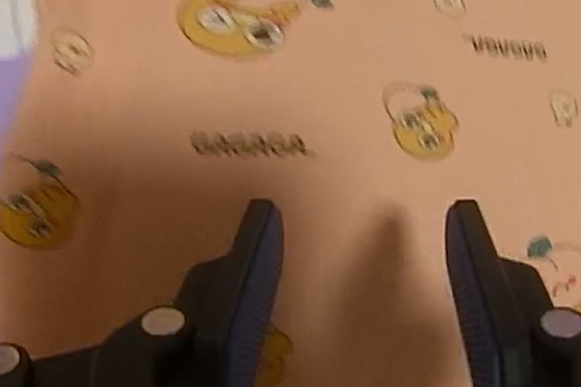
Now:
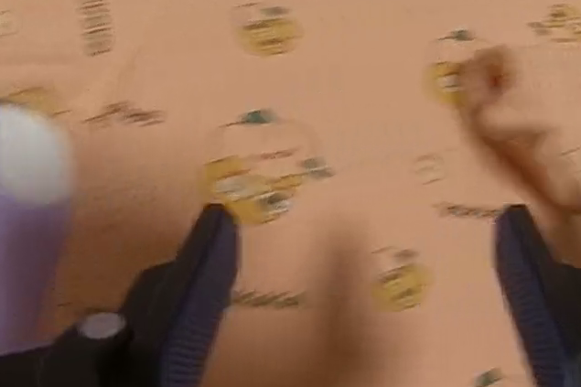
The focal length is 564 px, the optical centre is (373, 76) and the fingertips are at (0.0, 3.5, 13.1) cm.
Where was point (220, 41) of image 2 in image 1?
out of view
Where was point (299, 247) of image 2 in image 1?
[297, 86]
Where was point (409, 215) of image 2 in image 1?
[430, 50]
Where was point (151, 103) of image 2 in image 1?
out of view
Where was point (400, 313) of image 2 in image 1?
[426, 162]
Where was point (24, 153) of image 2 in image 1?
out of view
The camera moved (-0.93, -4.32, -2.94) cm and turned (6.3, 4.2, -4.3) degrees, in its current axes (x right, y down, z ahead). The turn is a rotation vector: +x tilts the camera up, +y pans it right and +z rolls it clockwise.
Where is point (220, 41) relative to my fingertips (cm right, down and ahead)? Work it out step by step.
In image 1: out of view, so can't triangulate
Estimated depth: about 21.9 cm
Right of the camera: about -6.1 cm
Down from the camera: about -1.4 cm
Offset = (right, down, depth) - fingertips = (-6.1, -1.4, 21.9) - (0.0, 3.5, 13.1) = (-6.1, -4.9, 8.8) cm
Would closing now pinch that exact spot? no
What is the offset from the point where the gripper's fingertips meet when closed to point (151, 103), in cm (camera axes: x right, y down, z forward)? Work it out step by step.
In image 1: out of view, so can't triangulate
Estimated depth: about 19.5 cm
Right of the camera: about -8.2 cm
Down from the camera: about 1.0 cm
Offset = (right, down, depth) - fingertips = (-8.2, 1.0, 19.5) - (0.0, 3.5, 13.1) = (-8.2, -2.5, 6.4) cm
Would closing now pinch that exact spot? no
